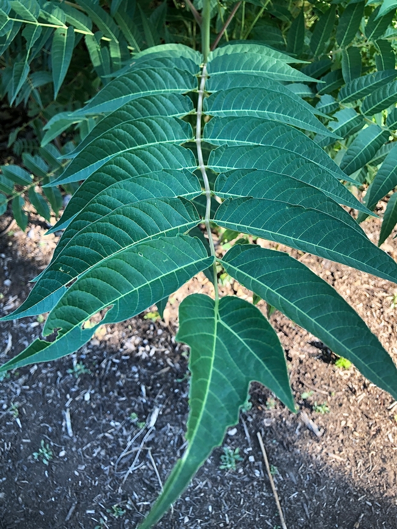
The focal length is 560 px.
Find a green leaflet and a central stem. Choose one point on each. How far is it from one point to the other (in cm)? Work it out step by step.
Green leaflet: pixel (109, 244), depth ~ 30.2 cm
Central stem: pixel (204, 172), depth ~ 36.0 cm
Gap across the image ~ 7.1 cm
Depth gap = 36.0 - 30.2 = 5.8 cm
Straight-line distance = sqrt(gap across the image**2 + depth gap**2) = sqrt(7.1**2 + 5.8**2) = 9.2 cm
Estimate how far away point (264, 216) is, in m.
0.320
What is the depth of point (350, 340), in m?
0.269
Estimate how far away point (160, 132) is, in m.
0.367
